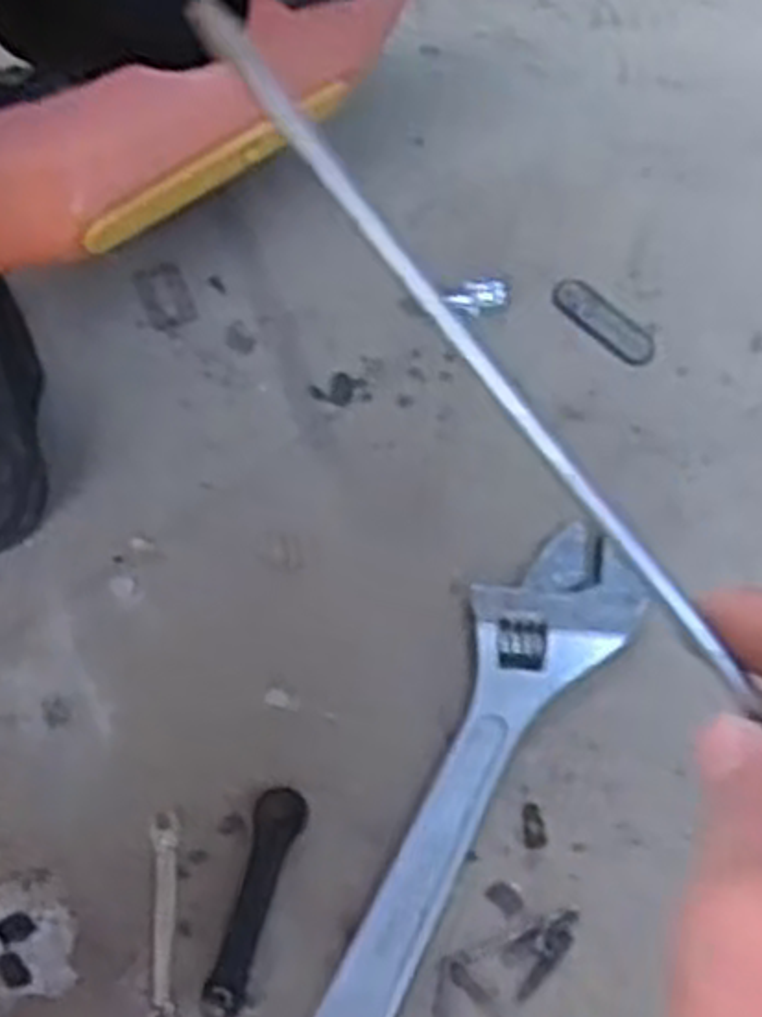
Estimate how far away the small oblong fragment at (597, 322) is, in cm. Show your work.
Edges: (554, 284), (653, 358)
True size ≈ 7.4 cm
Apparent size = sqrt((653 - 554)^2 + (358 - 284)^2) = 124 px
Focal length ≈ 1410 px
Distance from the camera = focal length * true size / apparent size = 1410 * 7.4 / 124 = 84.1 cm
